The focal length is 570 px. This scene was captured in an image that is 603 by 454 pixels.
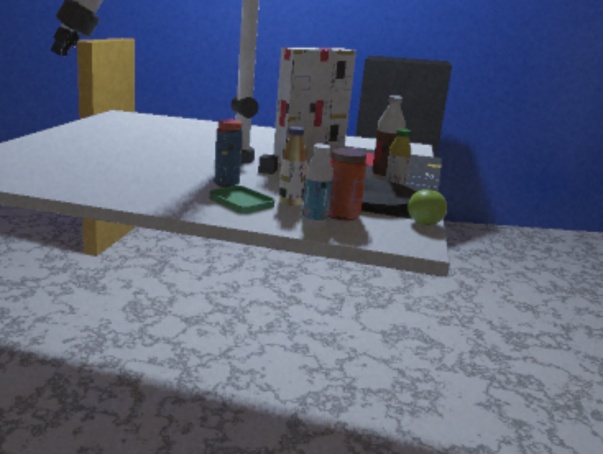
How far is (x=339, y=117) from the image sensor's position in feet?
5.104

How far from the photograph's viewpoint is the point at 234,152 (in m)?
1.262

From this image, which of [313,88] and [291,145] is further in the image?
[313,88]

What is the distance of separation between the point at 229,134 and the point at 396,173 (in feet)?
1.327

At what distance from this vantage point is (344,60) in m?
1.499

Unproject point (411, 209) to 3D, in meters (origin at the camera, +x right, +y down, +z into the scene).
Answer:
(0.215, -0.037, 1.154)

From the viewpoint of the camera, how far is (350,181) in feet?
3.674

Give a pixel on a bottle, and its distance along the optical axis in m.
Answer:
(293, 168), 1.181 m

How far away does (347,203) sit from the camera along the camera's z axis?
1135 mm

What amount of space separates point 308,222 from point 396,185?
1.095 feet

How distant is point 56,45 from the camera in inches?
45.80

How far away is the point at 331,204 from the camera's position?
114.7 cm

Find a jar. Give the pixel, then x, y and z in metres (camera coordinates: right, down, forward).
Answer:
[347, 183], at (0.088, -0.087, 1.121)

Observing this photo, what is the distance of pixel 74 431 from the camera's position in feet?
5.925

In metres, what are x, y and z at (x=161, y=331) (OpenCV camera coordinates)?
(-0.598, 0.443, 2.412)

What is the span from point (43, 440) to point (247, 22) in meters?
1.411

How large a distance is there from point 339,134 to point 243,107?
0.284 meters
